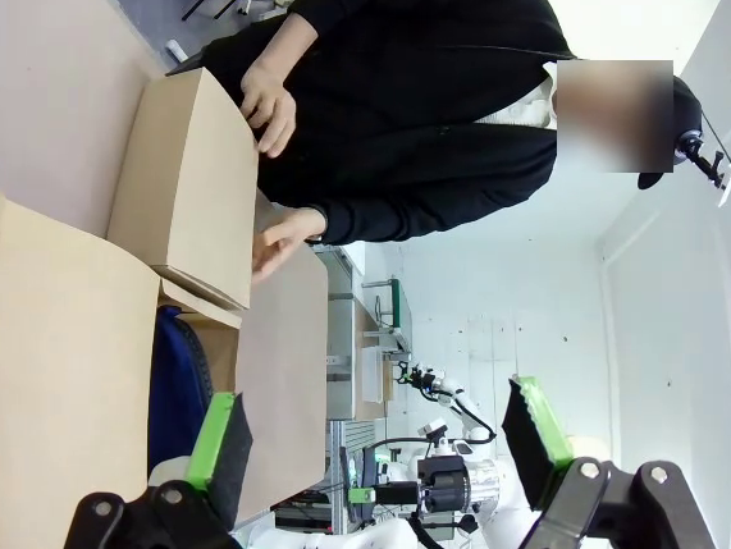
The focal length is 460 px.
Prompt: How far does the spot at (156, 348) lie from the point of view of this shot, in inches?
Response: 16.4 in.

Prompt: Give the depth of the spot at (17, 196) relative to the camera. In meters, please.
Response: The spot at (17, 196) sits about 0.313 m away.

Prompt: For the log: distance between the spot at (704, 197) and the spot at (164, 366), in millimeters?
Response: They're about 2437 mm apart.

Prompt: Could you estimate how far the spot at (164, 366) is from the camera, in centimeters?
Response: The spot at (164, 366) sits about 41.0 cm away.

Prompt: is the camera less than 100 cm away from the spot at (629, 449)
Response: no

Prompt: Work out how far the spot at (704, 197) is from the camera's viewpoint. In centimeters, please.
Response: Approximately 186.9 cm.

